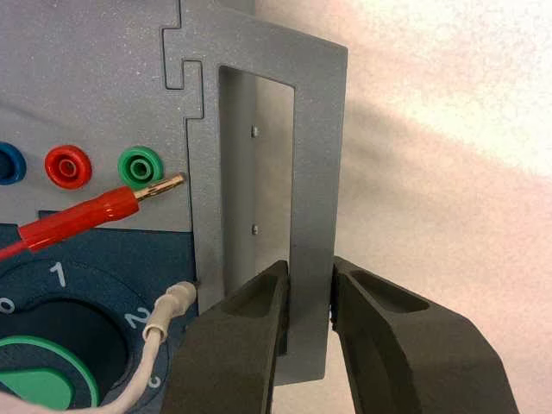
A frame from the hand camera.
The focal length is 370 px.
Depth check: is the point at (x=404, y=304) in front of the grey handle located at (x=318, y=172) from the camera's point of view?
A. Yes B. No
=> A
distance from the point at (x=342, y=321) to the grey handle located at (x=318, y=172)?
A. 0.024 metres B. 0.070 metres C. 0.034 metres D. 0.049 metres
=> D
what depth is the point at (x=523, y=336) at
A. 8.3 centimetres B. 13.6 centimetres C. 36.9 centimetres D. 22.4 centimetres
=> D
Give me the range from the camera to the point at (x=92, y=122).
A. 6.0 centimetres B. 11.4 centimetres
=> B
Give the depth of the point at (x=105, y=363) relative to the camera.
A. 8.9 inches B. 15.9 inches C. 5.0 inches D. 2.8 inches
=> C
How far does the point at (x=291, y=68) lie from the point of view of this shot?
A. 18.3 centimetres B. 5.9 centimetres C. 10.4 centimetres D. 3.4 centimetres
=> C
